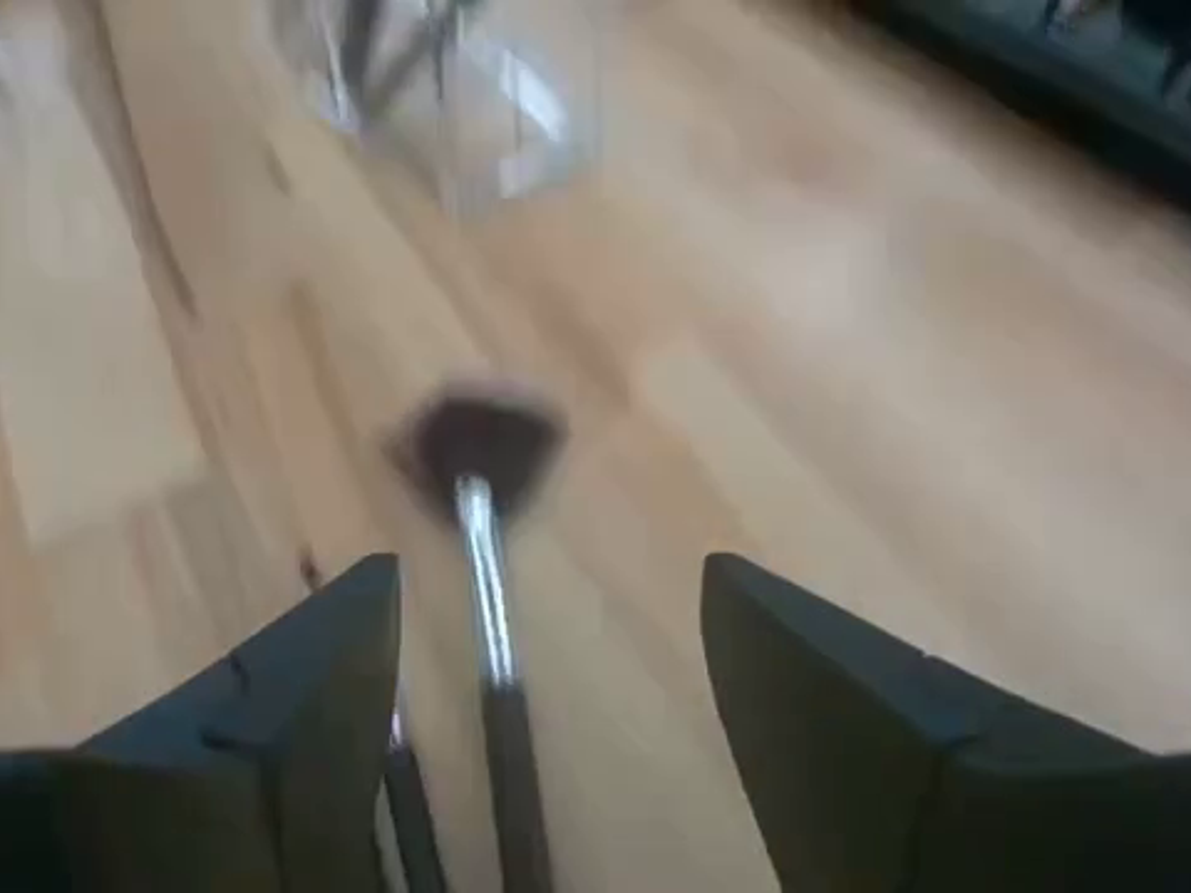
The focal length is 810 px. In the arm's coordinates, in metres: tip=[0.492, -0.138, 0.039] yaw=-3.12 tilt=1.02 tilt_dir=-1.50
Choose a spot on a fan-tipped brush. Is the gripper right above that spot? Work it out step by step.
Fan-tipped brush: pixel (485, 559)
Going straight down, the gripper lands at: (557, 715)
Error right in the image ≈ -0.013 m
Error up in the image ≈ 0.032 m
Image right, in the arm's axes = (cos(yaw), sin(yaw)) = (cos(-3.12), sin(-3.12)) = (-1.000, -0.022)
Image up, in the arm's axes = (-sin(yaw), cos(yaw)) = (0.022, -1.000)
Move = error right × image right + error up × image up = -0.013 × (-1.000, -0.022) + 0.032 × (0.022, -1.000) = (0.014, -0.032) m
Target = tip + move = (0.492, -0.138) + (0.014, -0.032) = (0.506, -0.170) m
Distance to move = √(0.014² + (-0.032)²) = 0.035 m
Lined up (within 0.02 m)? 0.035 ≥ 0.02, so no
